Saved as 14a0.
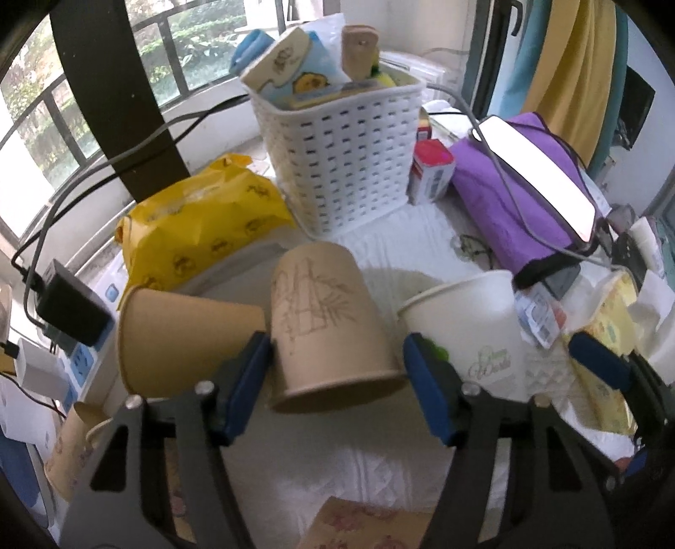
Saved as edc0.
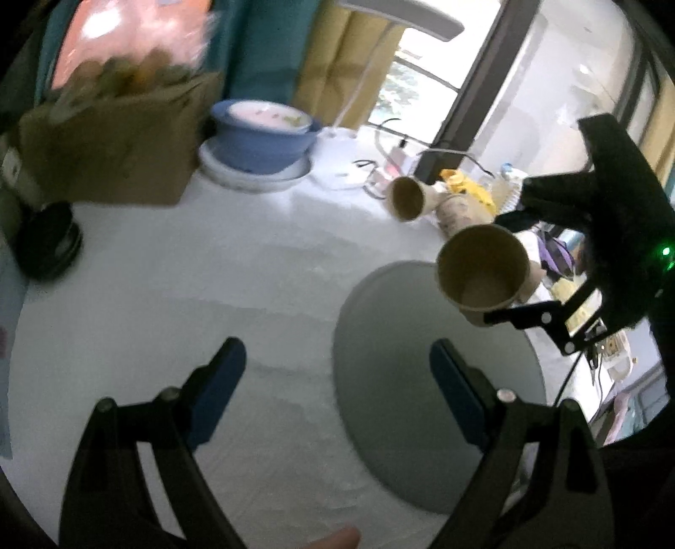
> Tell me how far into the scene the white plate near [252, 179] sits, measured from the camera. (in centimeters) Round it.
roughly 31 cm
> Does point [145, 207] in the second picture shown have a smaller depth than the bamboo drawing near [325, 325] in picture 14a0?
no
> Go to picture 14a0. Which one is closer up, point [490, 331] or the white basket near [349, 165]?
point [490, 331]
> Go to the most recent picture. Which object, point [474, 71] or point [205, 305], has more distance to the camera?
point [474, 71]
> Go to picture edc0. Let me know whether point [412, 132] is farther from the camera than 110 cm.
yes
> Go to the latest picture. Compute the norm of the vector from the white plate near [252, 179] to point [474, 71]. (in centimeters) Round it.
roughly 59 cm
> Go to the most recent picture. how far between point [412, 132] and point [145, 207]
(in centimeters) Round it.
roughly 222 cm
